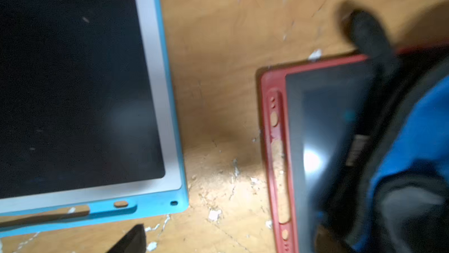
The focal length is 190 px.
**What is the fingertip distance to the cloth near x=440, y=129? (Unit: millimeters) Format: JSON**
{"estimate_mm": 151}

